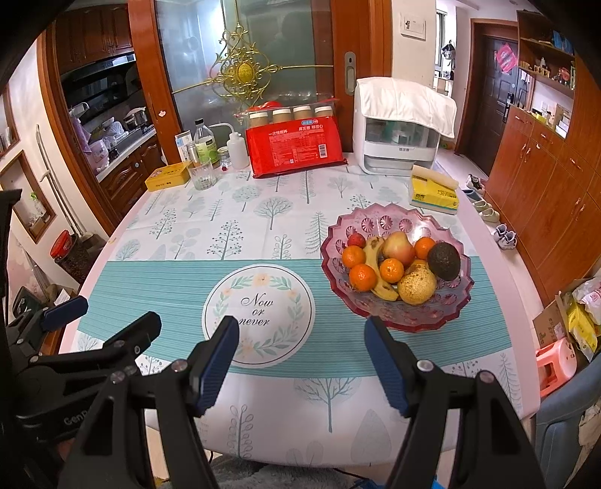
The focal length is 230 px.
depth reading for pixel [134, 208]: 26.3 in
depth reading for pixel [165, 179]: 27.5 in
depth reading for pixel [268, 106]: 23.1 in
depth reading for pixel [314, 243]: 19.2 in
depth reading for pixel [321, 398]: 11.4 in
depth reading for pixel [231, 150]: 27.1 in
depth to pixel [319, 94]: 26.2 in
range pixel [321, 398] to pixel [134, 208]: 33.2 in
